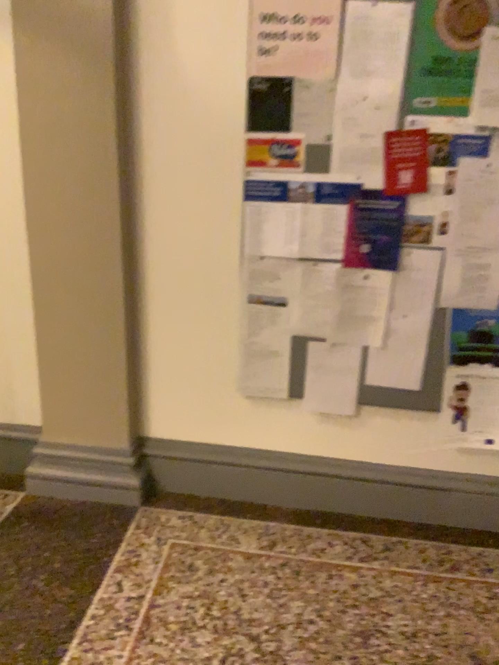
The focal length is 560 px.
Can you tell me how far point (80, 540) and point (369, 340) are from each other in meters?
1.33

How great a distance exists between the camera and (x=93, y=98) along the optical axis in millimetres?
1932

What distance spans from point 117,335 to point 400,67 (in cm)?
139

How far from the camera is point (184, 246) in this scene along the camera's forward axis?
2.14 meters

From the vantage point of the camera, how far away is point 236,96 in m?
1.94

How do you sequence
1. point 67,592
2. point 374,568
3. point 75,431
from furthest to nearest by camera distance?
1. point 75,431
2. point 374,568
3. point 67,592

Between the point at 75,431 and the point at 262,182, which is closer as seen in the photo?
the point at 262,182

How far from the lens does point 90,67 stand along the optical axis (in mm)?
1899

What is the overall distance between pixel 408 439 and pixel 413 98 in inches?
50.5

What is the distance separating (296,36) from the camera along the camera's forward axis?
6.07 feet

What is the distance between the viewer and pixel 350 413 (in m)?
2.25

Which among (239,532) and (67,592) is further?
(239,532)

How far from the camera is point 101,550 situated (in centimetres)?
206

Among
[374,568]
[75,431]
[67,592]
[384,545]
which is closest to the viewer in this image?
[67,592]

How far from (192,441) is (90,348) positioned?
23.0 inches

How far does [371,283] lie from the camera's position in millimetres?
2049

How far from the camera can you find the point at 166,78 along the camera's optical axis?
1960 mm

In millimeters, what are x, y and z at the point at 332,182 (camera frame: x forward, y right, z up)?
(1967, 296, 504)

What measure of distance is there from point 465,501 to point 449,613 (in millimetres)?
510

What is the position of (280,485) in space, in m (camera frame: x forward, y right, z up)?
(2.37, 0.14, -0.68)

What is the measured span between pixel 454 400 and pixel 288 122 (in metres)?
1.19

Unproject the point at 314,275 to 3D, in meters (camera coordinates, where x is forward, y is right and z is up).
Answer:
(2.07, 0.24, 0.18)

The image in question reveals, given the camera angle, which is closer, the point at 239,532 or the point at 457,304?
the point at 457,304
